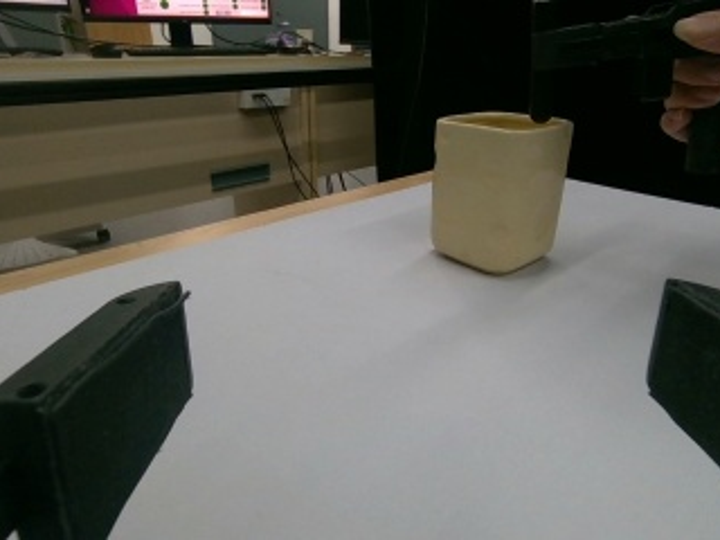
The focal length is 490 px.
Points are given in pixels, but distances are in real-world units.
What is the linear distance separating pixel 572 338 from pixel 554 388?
54 mm

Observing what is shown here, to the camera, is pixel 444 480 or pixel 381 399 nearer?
pixel 444 480

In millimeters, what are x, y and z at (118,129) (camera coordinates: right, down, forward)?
(-634, -369, 1274)

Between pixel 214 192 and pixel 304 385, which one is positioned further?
pixel 214 192

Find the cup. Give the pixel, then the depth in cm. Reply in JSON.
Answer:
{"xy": [500, 192], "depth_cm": 33.4}

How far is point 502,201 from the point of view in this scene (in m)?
0.34

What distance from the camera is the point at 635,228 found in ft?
1.52

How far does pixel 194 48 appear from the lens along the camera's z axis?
5.381ft

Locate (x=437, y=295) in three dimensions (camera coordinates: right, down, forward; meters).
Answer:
(0.054, 0.018, 0.338)

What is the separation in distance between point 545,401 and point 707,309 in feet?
0.57

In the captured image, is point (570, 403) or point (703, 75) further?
point (703, 75)

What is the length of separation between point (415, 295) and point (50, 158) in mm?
1218

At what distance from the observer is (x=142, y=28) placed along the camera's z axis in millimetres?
1750

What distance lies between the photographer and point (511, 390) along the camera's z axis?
0.804ft

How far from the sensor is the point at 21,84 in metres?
0.88

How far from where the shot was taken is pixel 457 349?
27.9 centimetres

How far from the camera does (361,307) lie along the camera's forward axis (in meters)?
0.32

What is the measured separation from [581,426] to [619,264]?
0.695 feet
